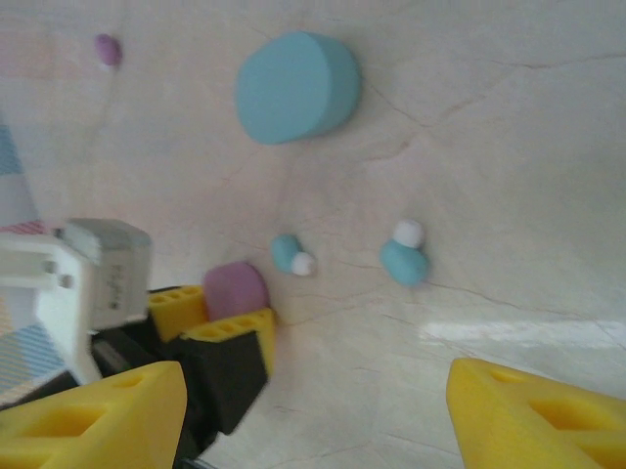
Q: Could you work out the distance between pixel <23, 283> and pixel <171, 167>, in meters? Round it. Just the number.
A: 0.15
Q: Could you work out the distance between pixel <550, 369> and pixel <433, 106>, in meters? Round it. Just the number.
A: 0.11
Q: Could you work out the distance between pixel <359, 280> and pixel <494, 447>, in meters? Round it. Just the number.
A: 0.12
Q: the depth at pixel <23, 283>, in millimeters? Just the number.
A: 154
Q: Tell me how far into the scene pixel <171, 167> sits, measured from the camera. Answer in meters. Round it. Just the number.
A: 0.28
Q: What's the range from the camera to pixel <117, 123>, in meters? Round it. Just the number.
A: 0.33
